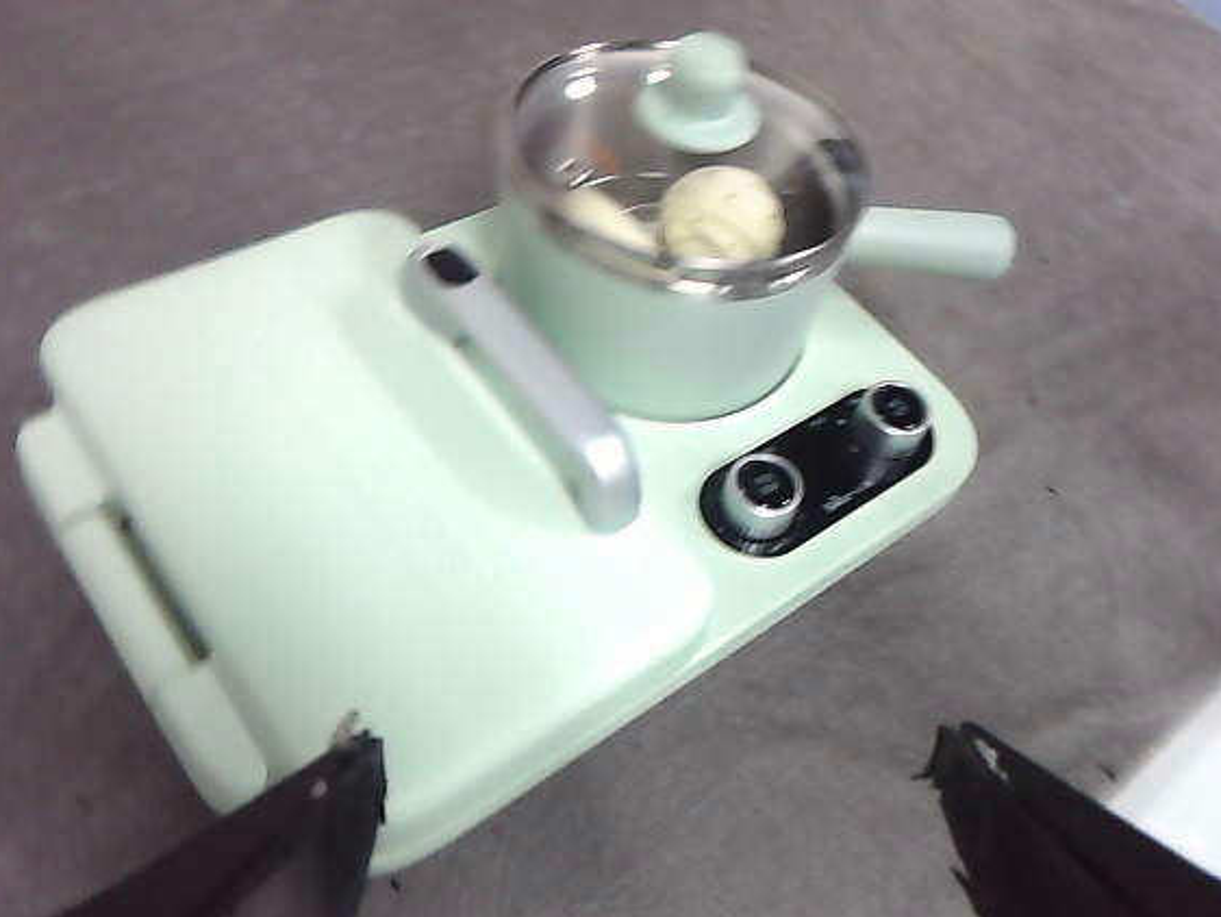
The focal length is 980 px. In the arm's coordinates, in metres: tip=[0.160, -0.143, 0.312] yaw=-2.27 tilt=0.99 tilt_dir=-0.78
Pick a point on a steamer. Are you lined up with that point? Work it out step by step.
Steamer: pixel (672, 324)
Going straight down, the gripper lands: below the image
Offset right in the image: about 0.021 m
Offset up in the image: about 0.248 m
Image right, in the arm's axes = (cos(yaw), sin(yaw)) = (cos(-2.27), sin(-2.27)) = (-0.644, -0.765)
Image up, in the arm's axes = (-sin(yaw), cos(yaw)) = (0.765, -0.644)
Move = offset right * image right + offset up * image up = 0.021 * (-0.644, -0.765) + 0.248 * (0.765, -0.644) = (0.176, -0.176) m
New position = tip + move = (0.160, -0.143) + (0.176, -0.176) = (0.336, -0.319) m
Length of the move = sqrt(0.176^2 + (-0.176)^2) = 0.249 m
Lined up (within 0.02 m)? 0.249 >= 0.02, so no
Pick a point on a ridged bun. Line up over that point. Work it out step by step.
Ridged bun: pixel (720, 214)
Going straight down, the gripper lands: below the image
Offset right in the image: about 0.040 m
Offset up in the image: about 0.302 m
Image right, in the arm's axes = (cos(yaw), sin(yaw)) = (cos(-2.27), sin(-2.27)) = (-0.644, -0.765)
Image up, in the arm's axes = (-sin(yaw), cos(yaw)) = (0.765, -0.644)
Move = offset right * image right + offset up * image up = 0.040 * (-0.644, -0.765) + 0.302 * (0.765, -0.644) = (0.205, -0.225) m
New position = tip + move = (0.160, -0.143) + (0.205, -0.225) = (0.365, -0.368) m
Length of the move = sqrt(0.205^2 + (-0.225)^2) = 0.304 m
Lined up already (within 0.02 m)? 0.304 >= 0.02, so no
